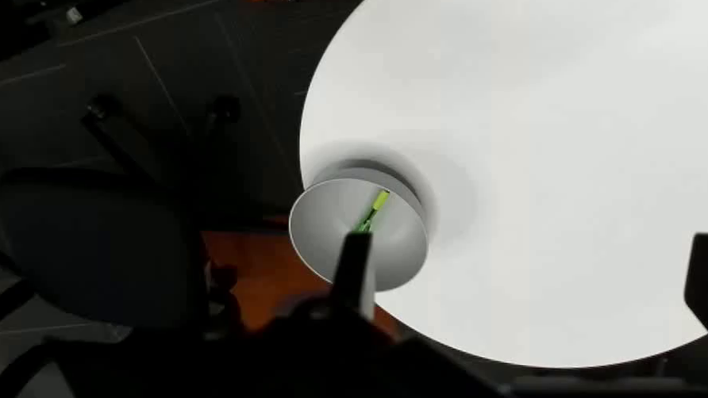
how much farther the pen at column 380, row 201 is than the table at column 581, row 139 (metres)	0.103
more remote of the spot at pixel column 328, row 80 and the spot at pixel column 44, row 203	spot at pixel column 44, row 203
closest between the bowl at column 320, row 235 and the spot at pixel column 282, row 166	bowl at column 320, row 235
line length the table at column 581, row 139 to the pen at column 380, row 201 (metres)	0.251
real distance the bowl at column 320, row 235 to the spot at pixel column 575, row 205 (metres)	0.318
